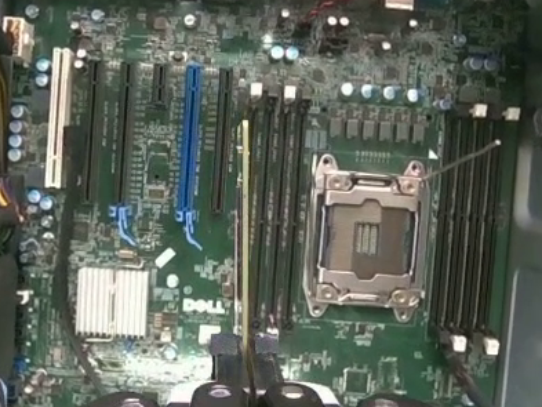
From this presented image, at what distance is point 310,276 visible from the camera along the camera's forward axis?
1.149 feet

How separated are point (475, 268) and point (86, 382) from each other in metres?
0.259

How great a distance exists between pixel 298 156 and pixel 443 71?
107 millimetres

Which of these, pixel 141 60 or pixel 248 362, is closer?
pixel 248 362

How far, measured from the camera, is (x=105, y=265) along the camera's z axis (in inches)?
13.31

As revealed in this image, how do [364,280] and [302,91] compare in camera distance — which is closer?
[302,91]

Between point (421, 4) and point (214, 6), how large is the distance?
13.0 cm

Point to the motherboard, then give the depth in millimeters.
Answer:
(144, 192), 338 millimeters

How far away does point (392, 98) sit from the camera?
346 mm

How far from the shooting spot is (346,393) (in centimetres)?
36.0

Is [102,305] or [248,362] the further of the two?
[102,305]

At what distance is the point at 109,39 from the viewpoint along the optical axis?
33.0 cm

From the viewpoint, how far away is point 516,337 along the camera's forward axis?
0.354m

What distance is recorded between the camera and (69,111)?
0.325 m

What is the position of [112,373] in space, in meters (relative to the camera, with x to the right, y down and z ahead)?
(-0.102, 0.109, 0.343)

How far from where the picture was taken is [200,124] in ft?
1.112

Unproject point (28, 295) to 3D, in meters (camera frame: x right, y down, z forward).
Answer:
(-0.155, 0.059, 0.333)

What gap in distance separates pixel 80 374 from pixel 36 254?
0.083m

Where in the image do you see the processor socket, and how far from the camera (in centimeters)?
(366, 233), 35.2 centimeters
